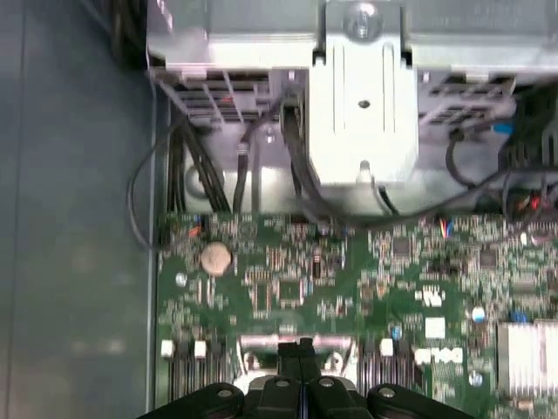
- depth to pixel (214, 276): 23.0cm
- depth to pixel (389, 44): 15.3cm
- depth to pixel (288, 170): 24.7cm
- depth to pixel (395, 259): 23.0cm
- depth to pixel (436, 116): 22.2cm
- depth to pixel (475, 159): 24.6cm
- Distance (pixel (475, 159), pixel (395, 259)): 9.6cm
